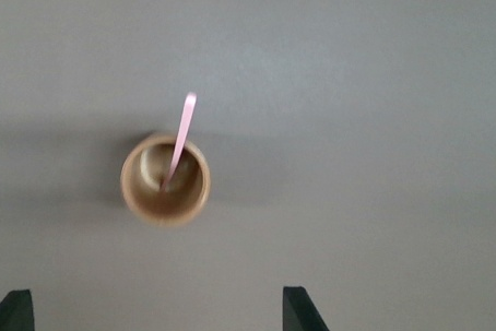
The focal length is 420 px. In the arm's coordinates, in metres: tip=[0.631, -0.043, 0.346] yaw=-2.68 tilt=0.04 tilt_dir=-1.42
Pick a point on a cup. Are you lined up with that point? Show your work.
Cup: at (173, 205)
Where the gripper would land: (170, 174)
Offset right in the picture ≈ 0.002 m
Offset up in the picture ≈ -0.029 m
Picture right, in the arm's axes = (cos(yaw), sin(yaw)) = (cos(-2.68), sin(-2.68)) = (-0.895, -0.445)
Picture up, in the arm's axes = (-sin(yaw), cos(yaw)) = (0.445, -0.895)
Move = offset right · picture right + offset up · picture up = 0.002 · (-0.895, -0.445) + (-0.029) · (0.445, -0.895) = (-0.015, 0.025) m
Target = tip + move = (0.631, -0.043) + (-0.015, 0.025) = (0.616, -0.018) m
Length of the move = √((-0.015)² + 0.025²) = 0.029 m
Lined up (within 0.02 m)? 0.029 ≥ 0.02, so no
